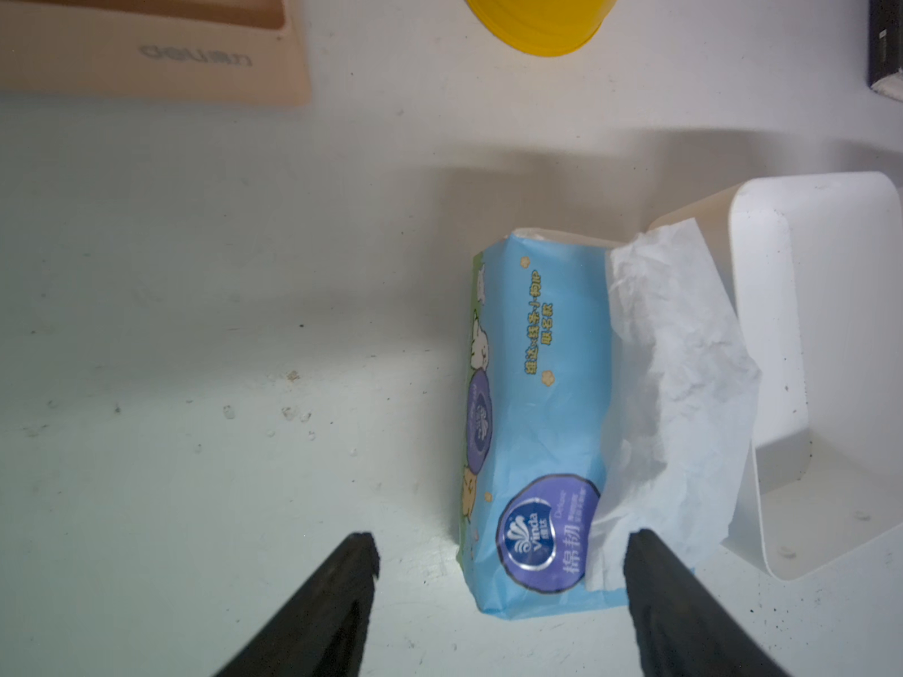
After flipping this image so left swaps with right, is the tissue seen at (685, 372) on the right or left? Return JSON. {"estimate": "left"}
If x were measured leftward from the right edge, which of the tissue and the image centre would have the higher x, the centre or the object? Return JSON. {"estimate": "the centre"}
